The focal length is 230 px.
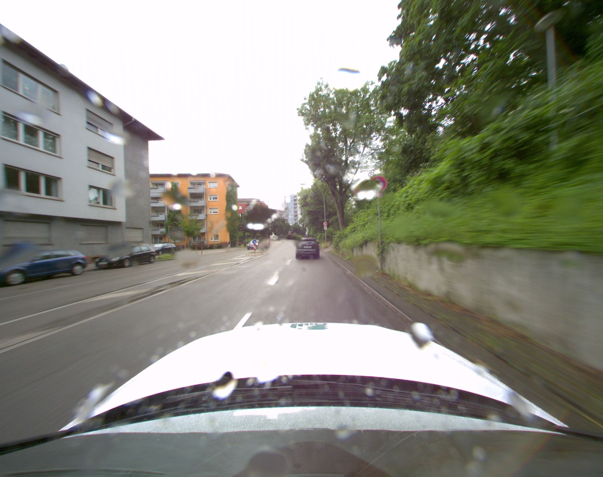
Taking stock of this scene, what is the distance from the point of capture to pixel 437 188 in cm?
653

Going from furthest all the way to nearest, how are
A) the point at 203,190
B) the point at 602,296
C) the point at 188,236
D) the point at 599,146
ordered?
the point at 203,190, the point at 188,236, the point at 599,146, the point at 602,296

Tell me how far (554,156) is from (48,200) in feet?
77.3

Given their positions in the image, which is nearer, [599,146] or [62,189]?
[599,146]

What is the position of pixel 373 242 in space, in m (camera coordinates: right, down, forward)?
(2.80, 0.23, 9.39)

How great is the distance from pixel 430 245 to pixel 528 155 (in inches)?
103

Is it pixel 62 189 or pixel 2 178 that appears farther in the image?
pixel 62 189

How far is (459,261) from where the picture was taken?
4102mm

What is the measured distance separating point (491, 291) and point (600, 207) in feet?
4.92

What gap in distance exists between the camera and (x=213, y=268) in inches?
467

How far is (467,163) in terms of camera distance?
532 cm

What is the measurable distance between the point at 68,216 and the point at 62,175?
273 centimetres

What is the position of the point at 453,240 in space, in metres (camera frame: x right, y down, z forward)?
(2.76, 0.06, 4.21)

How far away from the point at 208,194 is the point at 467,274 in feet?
165

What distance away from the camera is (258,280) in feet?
27.1

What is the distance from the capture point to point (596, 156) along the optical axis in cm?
348

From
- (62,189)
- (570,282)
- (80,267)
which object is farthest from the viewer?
(62,189)

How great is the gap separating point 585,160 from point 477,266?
8.03ft

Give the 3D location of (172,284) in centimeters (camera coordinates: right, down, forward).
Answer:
(-466, 162, 788)

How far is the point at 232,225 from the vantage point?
1973 inches

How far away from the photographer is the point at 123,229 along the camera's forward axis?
20888 mm

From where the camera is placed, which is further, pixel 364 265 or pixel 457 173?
pixel 364 265

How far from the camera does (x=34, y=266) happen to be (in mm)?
10210
